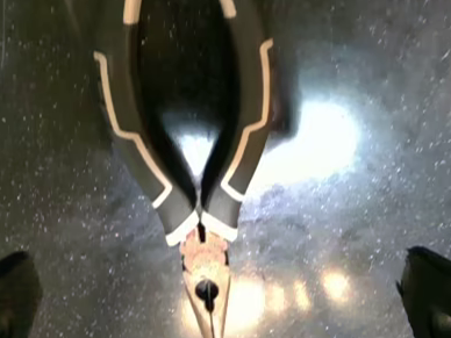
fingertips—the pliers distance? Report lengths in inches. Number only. 1.7
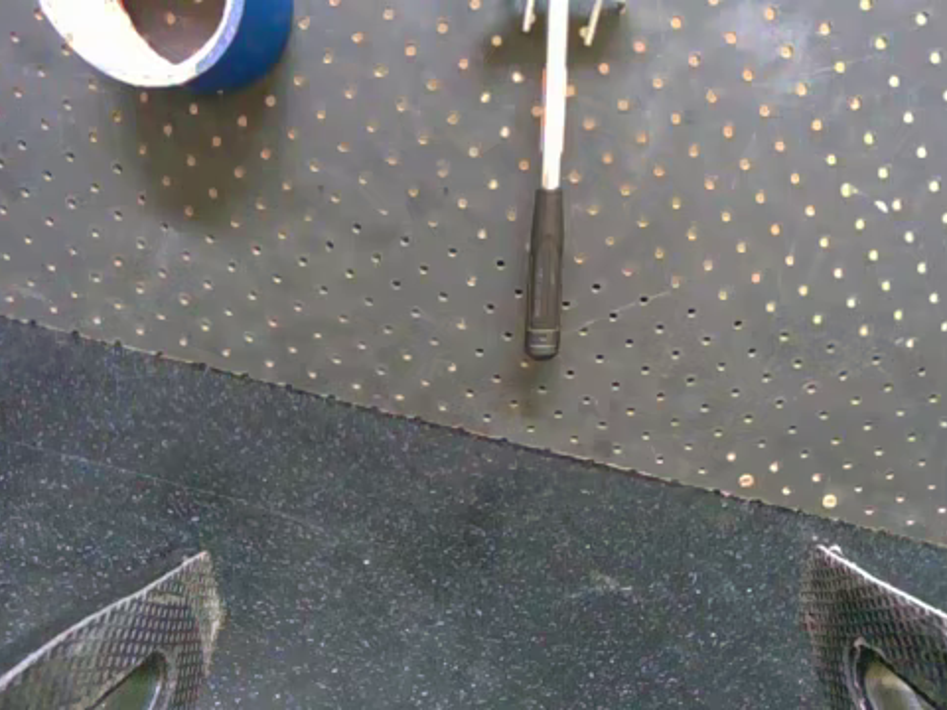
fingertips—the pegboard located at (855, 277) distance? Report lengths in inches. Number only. 11.7
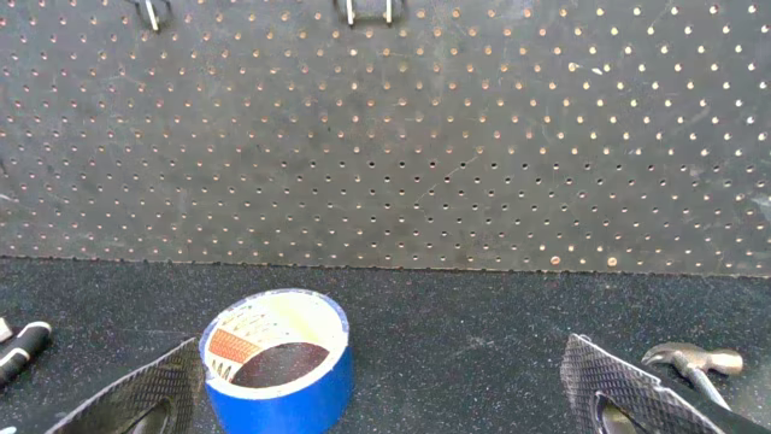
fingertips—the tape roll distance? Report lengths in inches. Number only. 8.9
